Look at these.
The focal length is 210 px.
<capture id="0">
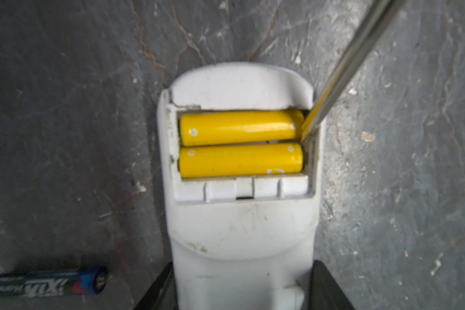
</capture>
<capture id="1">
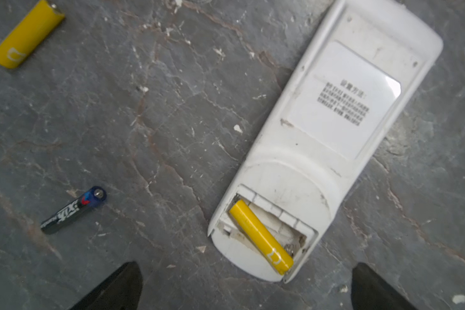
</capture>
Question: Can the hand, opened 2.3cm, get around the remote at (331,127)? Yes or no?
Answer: no

